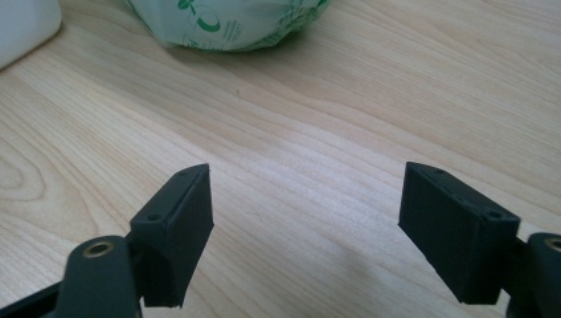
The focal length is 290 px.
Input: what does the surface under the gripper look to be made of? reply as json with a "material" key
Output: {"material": "wood or wood-look laminate"}
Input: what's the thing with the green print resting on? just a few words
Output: a wood-grain tabletop
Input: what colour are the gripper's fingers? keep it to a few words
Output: black
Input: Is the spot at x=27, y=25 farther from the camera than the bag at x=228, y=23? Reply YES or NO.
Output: YES
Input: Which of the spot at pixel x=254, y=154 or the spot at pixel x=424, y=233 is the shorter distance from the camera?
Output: spot at pixel x=424, y=233
